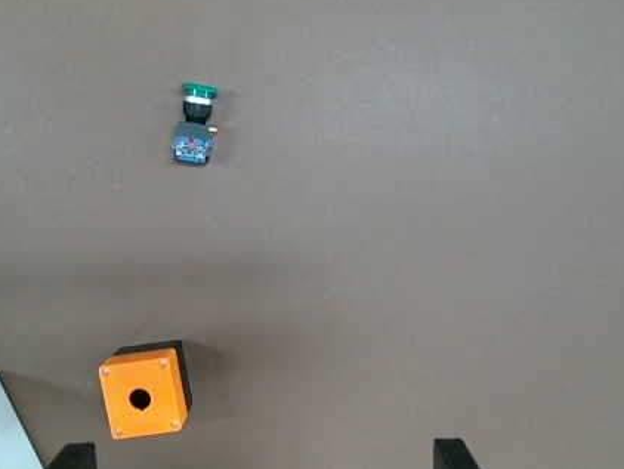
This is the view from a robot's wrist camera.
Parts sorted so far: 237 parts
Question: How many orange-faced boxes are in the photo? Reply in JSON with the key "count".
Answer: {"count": 1}

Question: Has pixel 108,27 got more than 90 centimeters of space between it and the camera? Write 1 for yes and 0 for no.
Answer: 0

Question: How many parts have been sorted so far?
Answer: 237 parts

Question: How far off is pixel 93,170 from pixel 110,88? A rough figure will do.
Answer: About 9 centimeters

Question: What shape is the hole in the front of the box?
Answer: Round

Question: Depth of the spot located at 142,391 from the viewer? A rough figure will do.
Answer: About 58 centimeters

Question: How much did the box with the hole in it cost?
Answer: Can't tell from the photo

